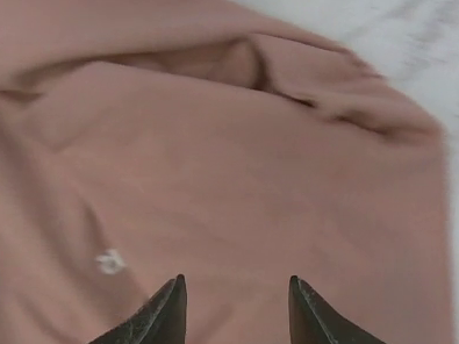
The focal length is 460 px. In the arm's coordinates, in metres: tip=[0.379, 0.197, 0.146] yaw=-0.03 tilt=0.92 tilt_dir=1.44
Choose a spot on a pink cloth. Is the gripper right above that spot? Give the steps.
Pink cloth: at (150, 120)
Where the gripper would land: (211, 274)
Offset right in the image ≈ -0.037 m
Offset up in the image ≈ 0.091 m
Image right, in the arm's axes = (cos(yaw), sin(yaw)) = (cos(-0.03), sin(-0.03)) = (1.000, -0.030)
Image up, in the arm's axes = (-sin(yaw), cos(yaw)) = (0.030, 1.000)
Move = offset right × image right + offset up × image up = -0.037 × (1.000, -0.030) + 0.091 × (0.030, 1.000) = (-0.034, 0.092) m
Target = tip + move = (0.379, 0.197) + (-0.034, 0.092) = (0.345, 0.289) m
Distance to move = √((-0.034)² + 0.092²) = 0.098 m
Lined up (within 0.02 m)? 0.098 ≥ 0.02, so no
